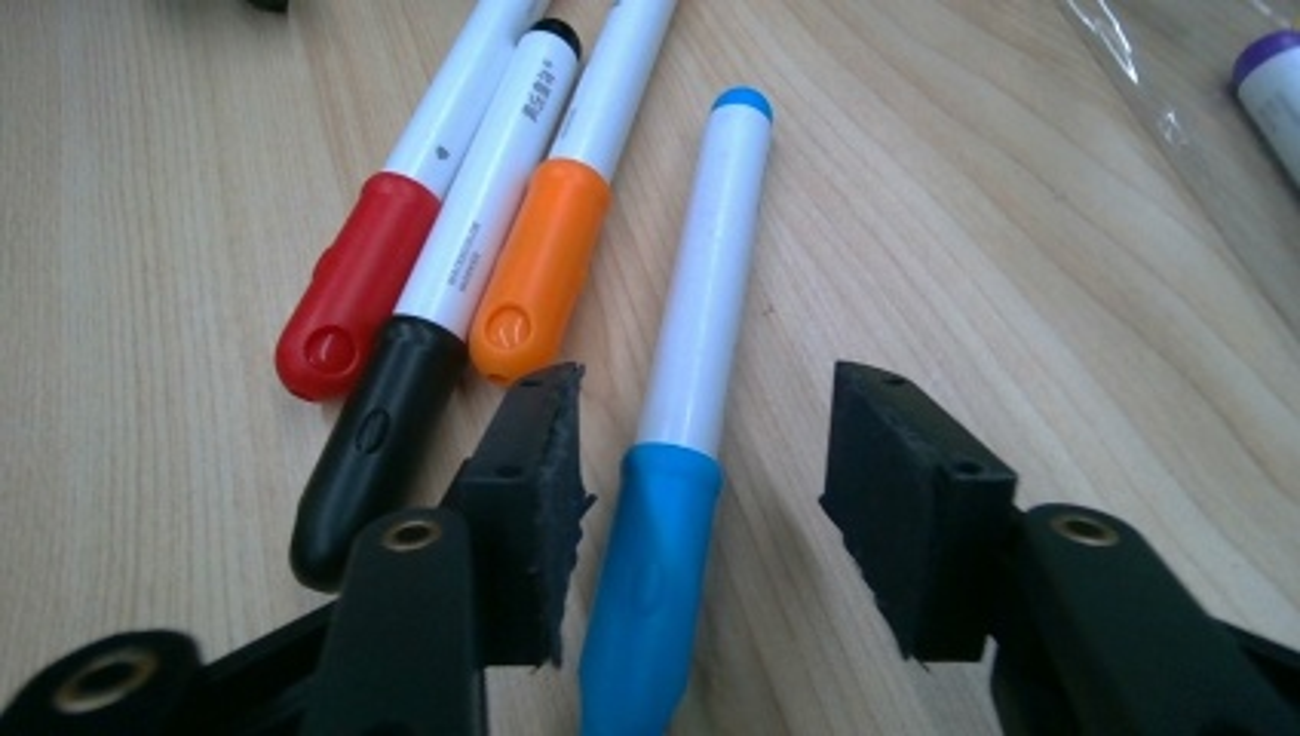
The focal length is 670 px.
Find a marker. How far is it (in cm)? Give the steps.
Position in the image: (528, 299)
Endpoints: (537, 174), (609, 200)
Size in the image = √((609 - 537)² + (200 - 174)²) = 77 px
Physical size ≈ 1.5 cm
Distance = focal length × physical size / size in the image = 670 × 1.5 / 77 = 13.1 cm
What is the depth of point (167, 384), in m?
0.132
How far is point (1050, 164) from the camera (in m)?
0.154
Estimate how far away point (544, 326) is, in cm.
12.2
